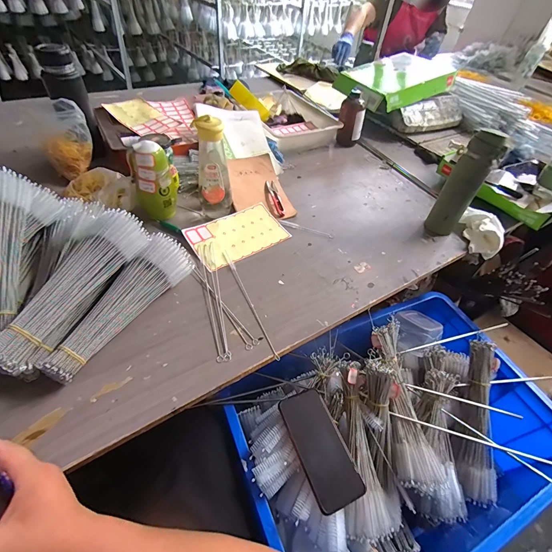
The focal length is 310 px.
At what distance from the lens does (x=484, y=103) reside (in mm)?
1061

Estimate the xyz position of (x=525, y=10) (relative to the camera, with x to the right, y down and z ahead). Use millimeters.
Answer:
(1364, -1453, 1690)

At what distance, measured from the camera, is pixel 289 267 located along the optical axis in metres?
0.605

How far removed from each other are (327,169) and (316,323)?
53.6cm

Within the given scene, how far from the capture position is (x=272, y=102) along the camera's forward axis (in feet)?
3.502

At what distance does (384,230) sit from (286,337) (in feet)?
1.248

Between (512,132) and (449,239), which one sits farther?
(512,132)

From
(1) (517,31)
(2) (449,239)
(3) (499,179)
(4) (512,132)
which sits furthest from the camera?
(1) (517,31)

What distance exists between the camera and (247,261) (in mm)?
610

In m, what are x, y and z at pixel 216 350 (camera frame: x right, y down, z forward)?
(-0.091, 0.114, 0.473)

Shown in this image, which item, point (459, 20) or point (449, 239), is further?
point (459, 20)

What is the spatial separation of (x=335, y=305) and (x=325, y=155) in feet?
1.894

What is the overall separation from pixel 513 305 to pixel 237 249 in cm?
102.6

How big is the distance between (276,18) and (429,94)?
71.94 inches

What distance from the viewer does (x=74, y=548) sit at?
0.268m

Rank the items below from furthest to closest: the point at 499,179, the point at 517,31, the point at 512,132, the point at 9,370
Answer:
the point at 517,31 > the point at 512,132 > the point at 499,179 > the point at 9,370

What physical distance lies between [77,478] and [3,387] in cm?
16.3

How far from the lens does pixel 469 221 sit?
28.03 inches

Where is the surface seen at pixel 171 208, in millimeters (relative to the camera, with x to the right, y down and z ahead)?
(-221, -144, 655)

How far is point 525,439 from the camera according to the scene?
2.155ft

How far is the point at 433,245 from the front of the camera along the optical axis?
686 millimetres

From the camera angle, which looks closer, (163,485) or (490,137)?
(163,485)

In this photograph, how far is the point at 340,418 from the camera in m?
0.528
